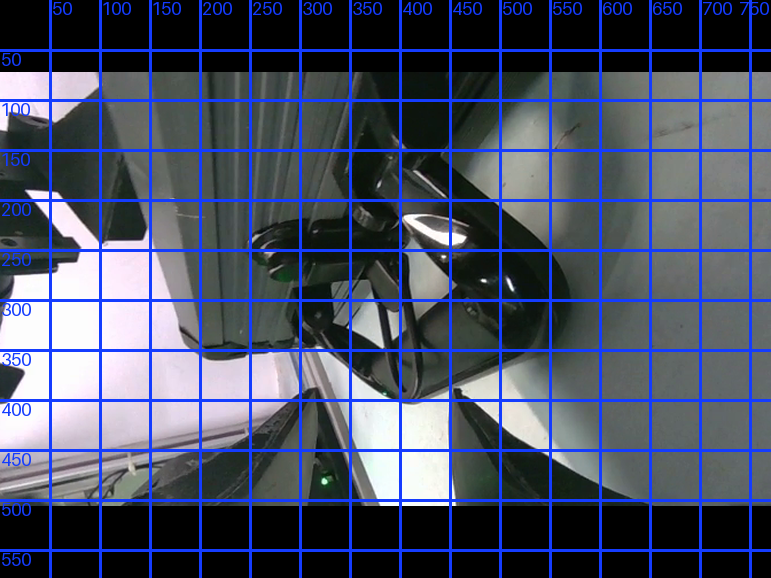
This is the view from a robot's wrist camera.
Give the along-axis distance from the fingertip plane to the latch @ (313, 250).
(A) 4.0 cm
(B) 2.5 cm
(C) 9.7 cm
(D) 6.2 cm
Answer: (A)
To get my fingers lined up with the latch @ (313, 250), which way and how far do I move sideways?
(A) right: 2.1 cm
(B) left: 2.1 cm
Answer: (B)
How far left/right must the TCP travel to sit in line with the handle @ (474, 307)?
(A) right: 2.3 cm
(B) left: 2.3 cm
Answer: (A)
